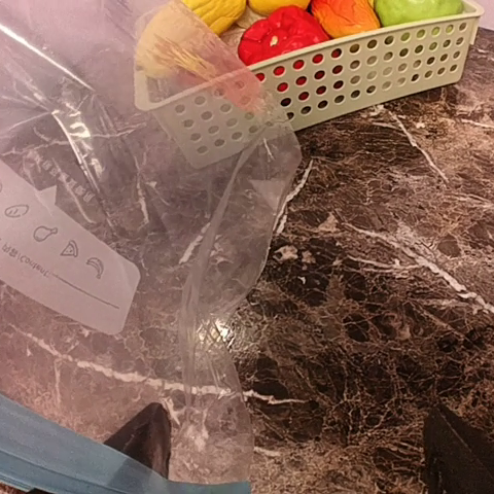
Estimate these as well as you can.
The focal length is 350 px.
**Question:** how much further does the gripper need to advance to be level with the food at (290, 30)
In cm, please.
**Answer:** 21.1 centimetres.

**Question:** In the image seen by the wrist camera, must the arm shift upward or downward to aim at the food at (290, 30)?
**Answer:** Up.

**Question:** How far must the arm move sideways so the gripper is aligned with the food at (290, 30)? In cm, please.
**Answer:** 0.5 centimetres left.

